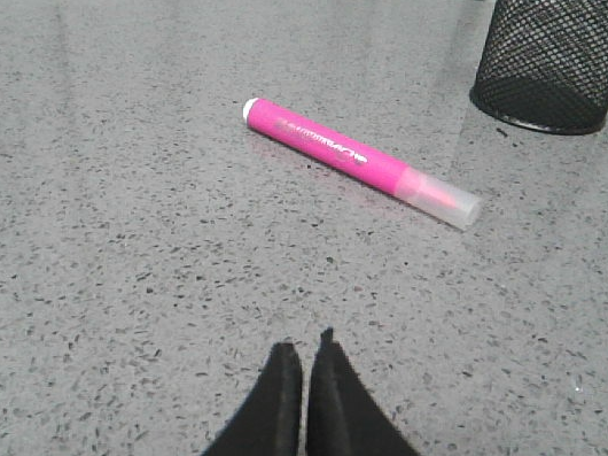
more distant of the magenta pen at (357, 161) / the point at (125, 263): The magenta pen at (357, 161).
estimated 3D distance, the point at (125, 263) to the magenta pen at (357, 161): 11 centimetres.
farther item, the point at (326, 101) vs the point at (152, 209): The point at (326, 101).
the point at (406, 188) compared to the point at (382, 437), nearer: The point at (382, 437).
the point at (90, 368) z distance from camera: 17 centimetres.
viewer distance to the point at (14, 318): 18 centimetres.
